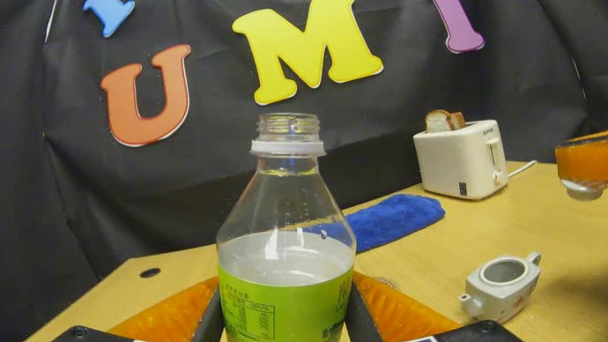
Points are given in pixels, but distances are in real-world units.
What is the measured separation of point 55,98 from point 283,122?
3.045 feet

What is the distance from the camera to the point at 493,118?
2.109 ft

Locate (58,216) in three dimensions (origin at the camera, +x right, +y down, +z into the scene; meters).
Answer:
(-0.672, 0.155, 0.551)

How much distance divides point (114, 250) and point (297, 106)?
67.7 centimetres

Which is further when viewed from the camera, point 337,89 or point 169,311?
point 337,89

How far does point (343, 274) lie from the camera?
10.2 cm

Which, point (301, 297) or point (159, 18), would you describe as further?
point (159, 18)

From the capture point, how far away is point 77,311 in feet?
0.980

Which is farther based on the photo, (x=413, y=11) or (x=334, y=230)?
(x=413, y=11)

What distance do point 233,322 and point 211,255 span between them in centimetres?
49.4

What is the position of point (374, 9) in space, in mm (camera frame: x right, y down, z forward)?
(199, -480, 616)

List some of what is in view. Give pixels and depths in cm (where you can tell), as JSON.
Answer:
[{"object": "bottle", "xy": [284, 278], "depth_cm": 9.2}, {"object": "smooth wooden desk", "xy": [564, 253]}, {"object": "small white teapot", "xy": [500, 286], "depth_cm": 14.3}]

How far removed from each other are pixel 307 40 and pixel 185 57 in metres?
0.317

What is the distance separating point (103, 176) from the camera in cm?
61.7

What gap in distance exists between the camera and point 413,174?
0.675 m

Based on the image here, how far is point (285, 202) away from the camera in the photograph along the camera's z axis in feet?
0.330

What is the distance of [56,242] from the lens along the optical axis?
1.710 feet

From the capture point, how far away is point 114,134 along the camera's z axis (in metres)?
0.623
